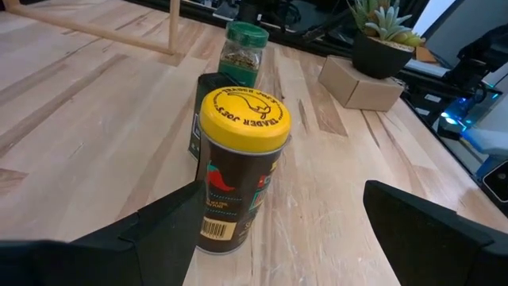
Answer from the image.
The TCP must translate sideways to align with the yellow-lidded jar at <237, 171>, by 2 cm to the left.
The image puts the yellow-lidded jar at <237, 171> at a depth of 13 cm.
